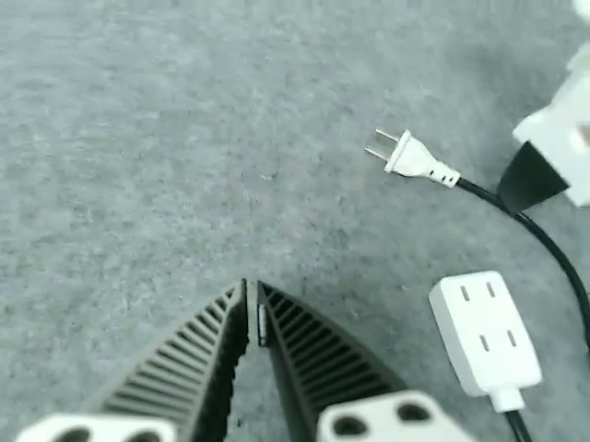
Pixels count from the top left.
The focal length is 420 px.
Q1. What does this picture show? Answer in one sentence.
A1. A gripper with dark ridged fingers is over a grey mottled surface where a white two-prong plug on a black cord and a white outlet block are lying.

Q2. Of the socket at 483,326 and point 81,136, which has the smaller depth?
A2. Going with the socket at 483,326.

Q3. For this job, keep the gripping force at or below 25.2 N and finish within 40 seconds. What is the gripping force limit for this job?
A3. 25.2 N

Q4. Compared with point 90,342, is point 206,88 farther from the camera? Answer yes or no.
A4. Yes

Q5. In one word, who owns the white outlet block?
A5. Unknown

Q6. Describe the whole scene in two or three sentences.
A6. The view looks down on a grey, mottled surface that is mostly empty on the left. On the right are a white plug with a black cord, a white outlet block with its own black cord, and a partly visible white and black object at the edge. Two dark ridged gripper fingers reach in from the bottom.

